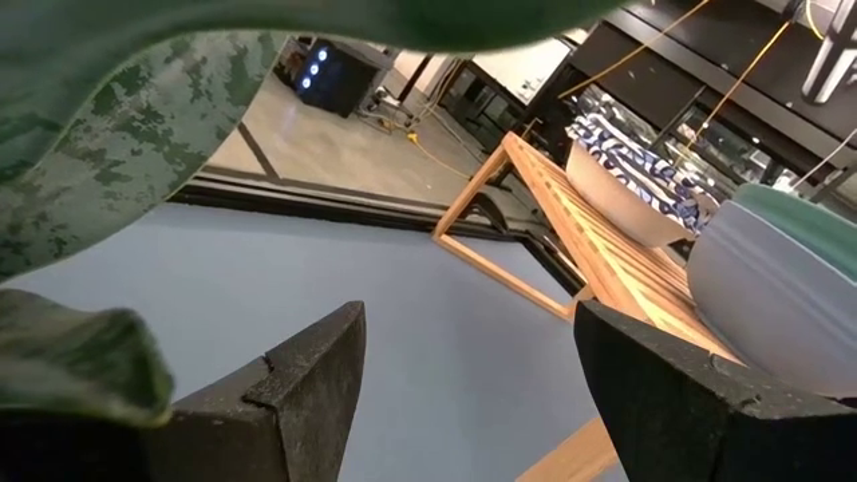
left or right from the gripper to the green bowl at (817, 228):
Right.
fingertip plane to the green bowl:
12.7 cm.
